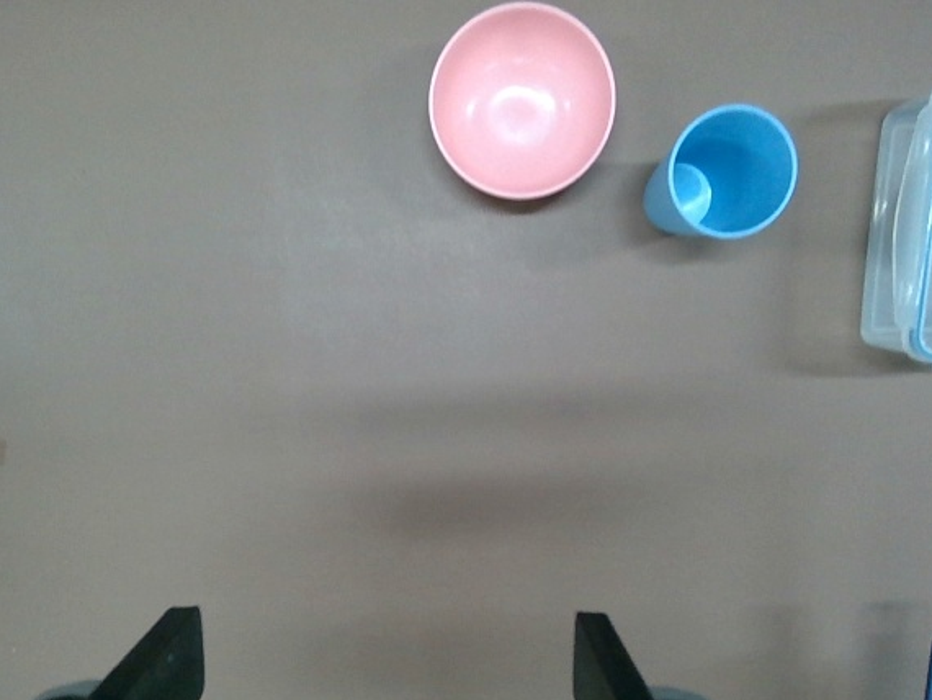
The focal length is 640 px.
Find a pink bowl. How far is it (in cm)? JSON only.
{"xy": [522, 98], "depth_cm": 49.3}
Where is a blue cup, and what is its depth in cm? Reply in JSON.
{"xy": [726, 172], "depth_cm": 47.6}
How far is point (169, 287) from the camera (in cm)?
53.8
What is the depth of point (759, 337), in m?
0.528
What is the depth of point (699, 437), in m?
0.542
